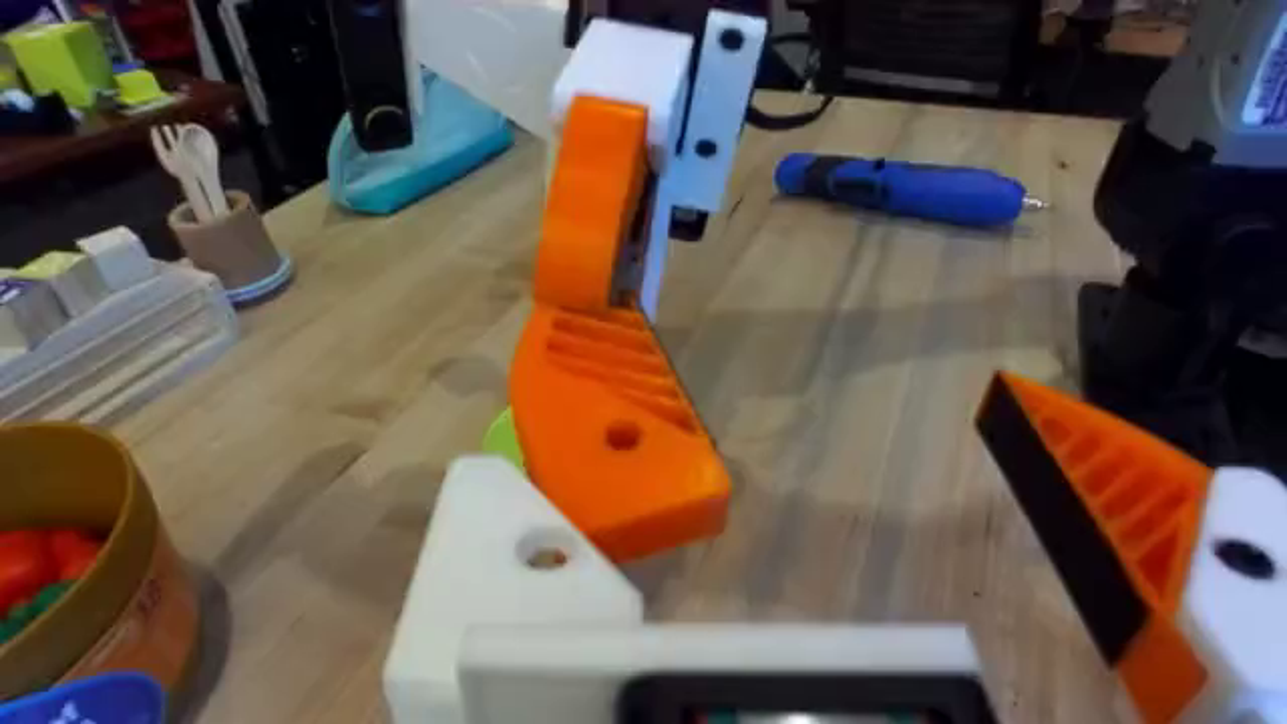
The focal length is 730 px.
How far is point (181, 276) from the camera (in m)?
0.499
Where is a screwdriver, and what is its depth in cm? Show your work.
Location: (954, 194)
Edge pixels: (774, 179), (1047, 204)
Size in pixels = √((1047 - 774)² + (204 - 179)²) = 274 px
True size ≈ 23.5 cm
Depth = focal length · true size / size in pixels = 730 · 23.5 / 274 = 62.6 cm
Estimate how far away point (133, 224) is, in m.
2.544
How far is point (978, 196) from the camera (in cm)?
58.7
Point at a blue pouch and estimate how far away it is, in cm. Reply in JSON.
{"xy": [377, 182], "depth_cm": 66.7}
